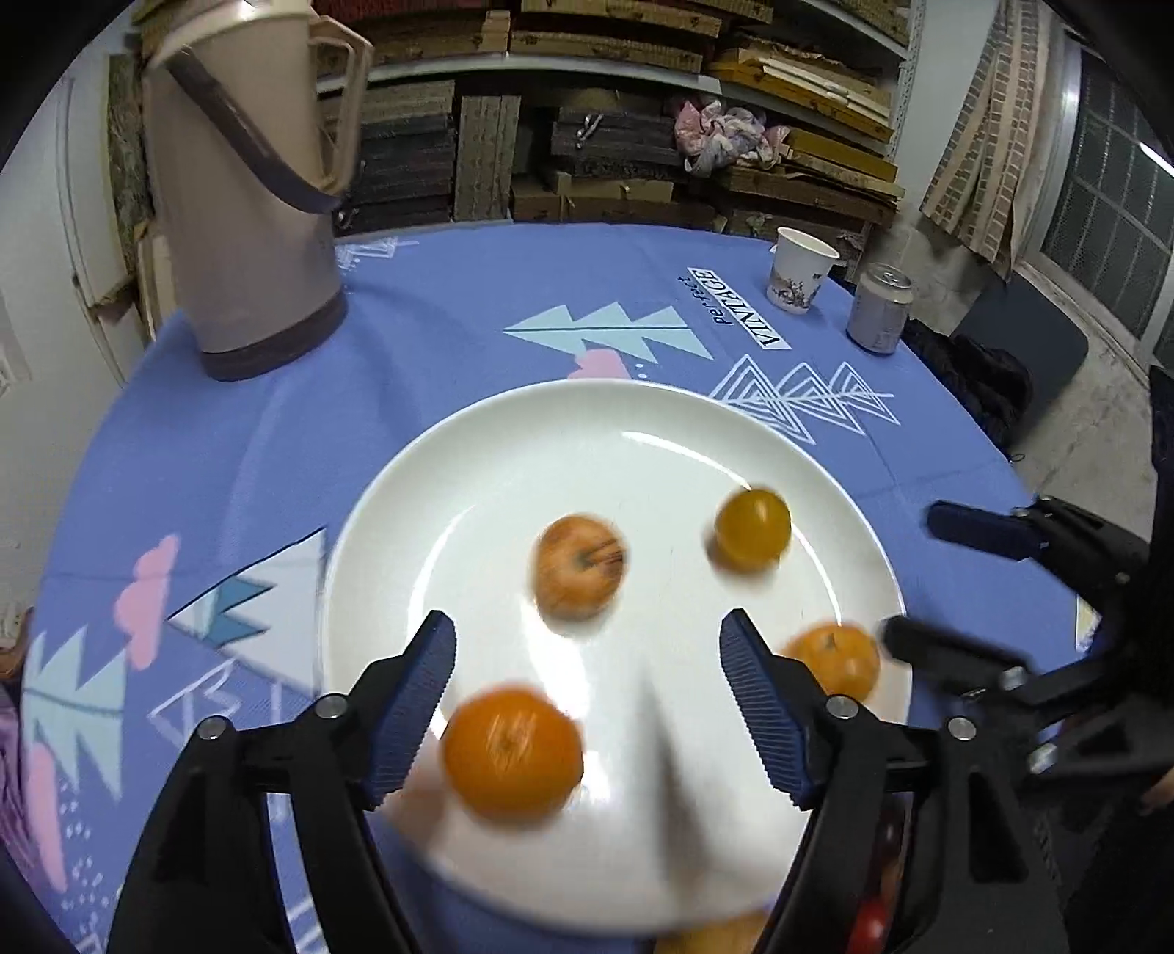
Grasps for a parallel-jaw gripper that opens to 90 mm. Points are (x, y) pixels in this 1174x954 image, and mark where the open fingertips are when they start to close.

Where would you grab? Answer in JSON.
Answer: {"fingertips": [[696, 508], [792, 575]]}

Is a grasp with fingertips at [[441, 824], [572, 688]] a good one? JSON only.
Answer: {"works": true}

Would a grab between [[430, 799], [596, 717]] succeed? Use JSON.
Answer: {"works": true}

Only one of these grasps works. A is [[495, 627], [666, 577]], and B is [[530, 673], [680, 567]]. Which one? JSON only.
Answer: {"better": "A", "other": "slips"}

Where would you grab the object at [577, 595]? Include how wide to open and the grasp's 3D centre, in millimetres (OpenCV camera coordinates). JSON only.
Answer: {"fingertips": [[510, 568], [643, 591]], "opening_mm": 59, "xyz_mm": [-5, 35, 192]}

